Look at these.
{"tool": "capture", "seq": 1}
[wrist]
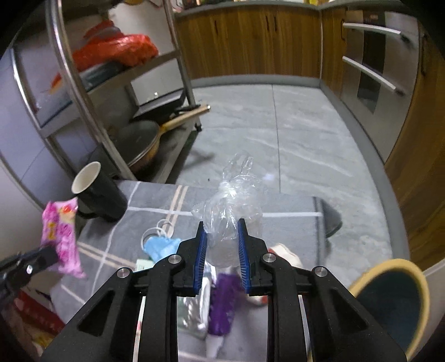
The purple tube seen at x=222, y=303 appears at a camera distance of 177 millimeters.
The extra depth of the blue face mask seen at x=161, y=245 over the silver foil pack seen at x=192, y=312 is 56 millimeters.
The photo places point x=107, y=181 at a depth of 277 millimeters.
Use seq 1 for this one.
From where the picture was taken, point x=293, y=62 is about 1046 millimeters away.
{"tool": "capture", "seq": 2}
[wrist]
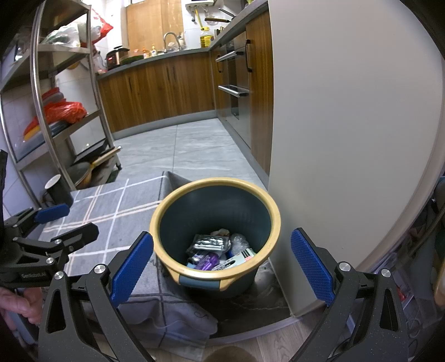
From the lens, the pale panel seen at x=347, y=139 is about 157 millimeters away.
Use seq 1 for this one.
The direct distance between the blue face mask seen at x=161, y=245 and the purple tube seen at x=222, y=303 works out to 121 millimeters.
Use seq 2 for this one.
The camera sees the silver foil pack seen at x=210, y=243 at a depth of 436 millimeters.
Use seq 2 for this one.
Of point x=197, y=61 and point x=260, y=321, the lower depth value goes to point x=260, y=321.
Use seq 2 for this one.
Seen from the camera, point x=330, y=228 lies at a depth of 212 millimeters.
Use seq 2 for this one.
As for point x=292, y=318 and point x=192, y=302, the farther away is point x=292, y=318.
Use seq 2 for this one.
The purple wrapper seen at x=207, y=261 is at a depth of 393 millimeters.
